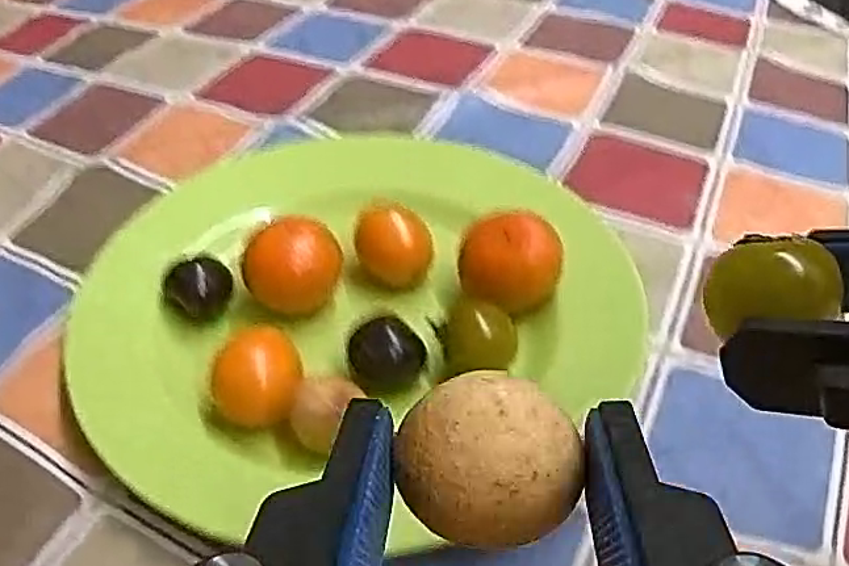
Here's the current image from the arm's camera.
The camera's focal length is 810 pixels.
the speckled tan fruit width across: 1.0 inches
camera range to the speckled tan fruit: 4.4 inches
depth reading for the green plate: 10.8 inches
